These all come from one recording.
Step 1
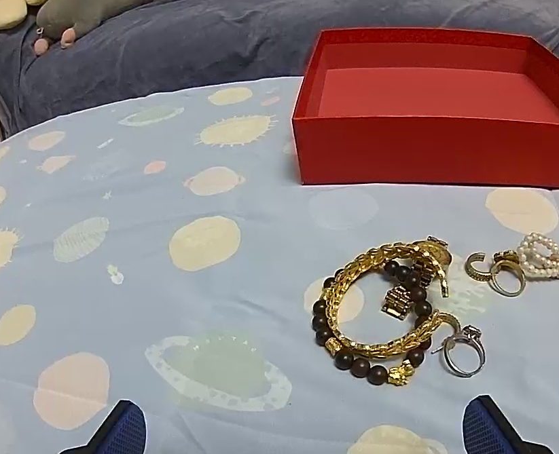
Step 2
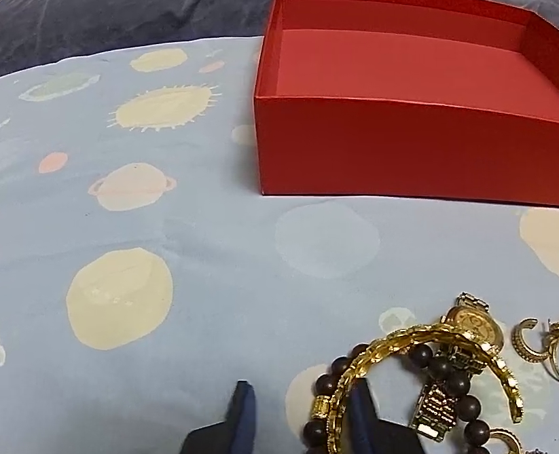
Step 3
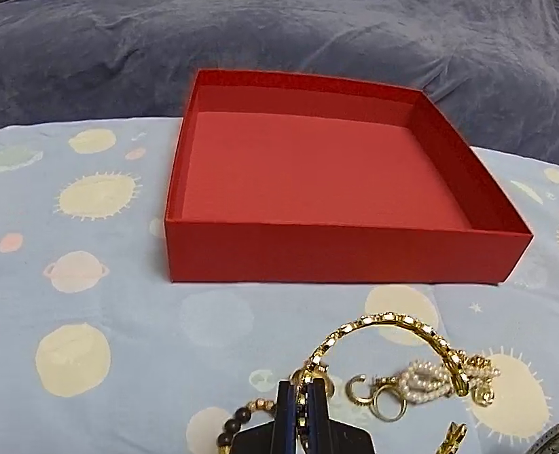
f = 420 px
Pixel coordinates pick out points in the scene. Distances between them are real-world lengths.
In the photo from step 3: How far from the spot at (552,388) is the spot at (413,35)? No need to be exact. Roughly 877 millimeters.
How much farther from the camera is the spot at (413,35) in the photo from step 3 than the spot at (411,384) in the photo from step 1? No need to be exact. 723 millimeters.
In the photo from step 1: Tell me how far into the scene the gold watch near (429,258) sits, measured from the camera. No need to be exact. Roughly 198 millimeters.
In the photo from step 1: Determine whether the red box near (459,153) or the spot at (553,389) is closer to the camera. The spot at (553,389).
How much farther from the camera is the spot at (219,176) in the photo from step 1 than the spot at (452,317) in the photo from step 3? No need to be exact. 51 millimeters.
